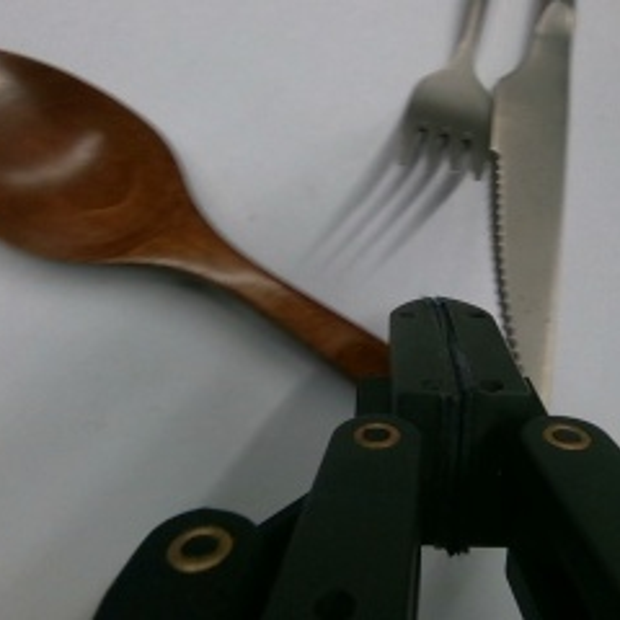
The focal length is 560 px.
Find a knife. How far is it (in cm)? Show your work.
Pixel: (533, 89)
Edge pixels: (493, 195), (560, 199)
Size in pixels = √((560 - 493)² + (199 - 195)²) = 67 px
Real size ≈ 1.8 cm
Distance = focal length × real size / size in pixels = 560 × 1.8 / 67 = 15.0 cm
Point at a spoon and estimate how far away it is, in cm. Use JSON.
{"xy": [47, 161], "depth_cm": 12.6}
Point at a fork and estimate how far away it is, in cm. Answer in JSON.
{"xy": [445, 117], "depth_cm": 15.2}
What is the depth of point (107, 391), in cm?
11.3
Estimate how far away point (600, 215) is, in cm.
14.5
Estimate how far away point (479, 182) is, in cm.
14.6
